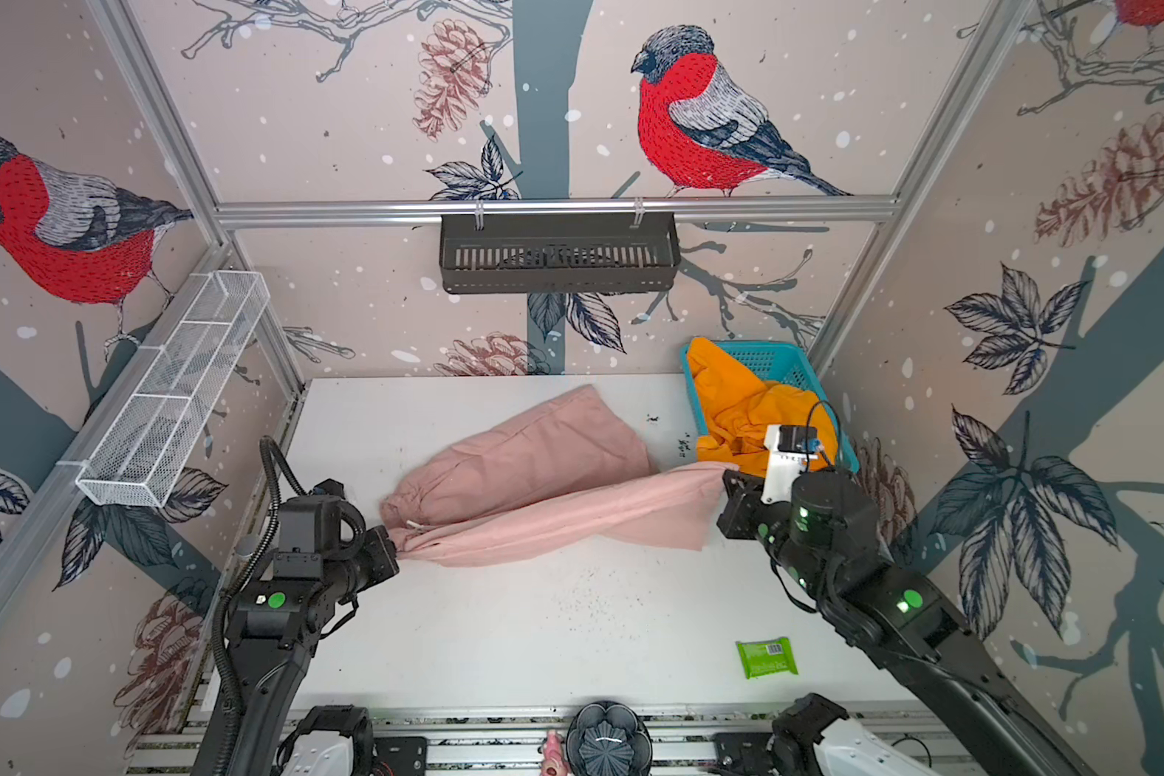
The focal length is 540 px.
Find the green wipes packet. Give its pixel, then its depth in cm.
(775, 656), 83.3 cm
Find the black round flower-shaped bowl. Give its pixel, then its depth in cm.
(608, 749), 75.0 cm
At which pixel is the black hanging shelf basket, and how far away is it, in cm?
(636, 250), 95.6 cm
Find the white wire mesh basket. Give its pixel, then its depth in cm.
(174, 381), 80.2 cm
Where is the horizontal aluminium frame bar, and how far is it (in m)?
(467, 213), 0.914 m
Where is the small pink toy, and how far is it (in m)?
(555, 766), 0.713 m
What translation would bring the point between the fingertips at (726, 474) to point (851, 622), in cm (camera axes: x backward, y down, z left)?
23.3, 11.1, -2.3
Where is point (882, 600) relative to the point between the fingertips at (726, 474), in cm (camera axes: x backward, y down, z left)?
24.1, 8.9, -4.5
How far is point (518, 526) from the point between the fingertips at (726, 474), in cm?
28.5
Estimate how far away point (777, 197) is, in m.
0.94
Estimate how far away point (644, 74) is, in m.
0.82
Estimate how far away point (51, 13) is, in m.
0.69
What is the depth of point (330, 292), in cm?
108.2
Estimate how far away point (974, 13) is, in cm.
75.5
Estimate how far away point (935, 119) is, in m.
0.84
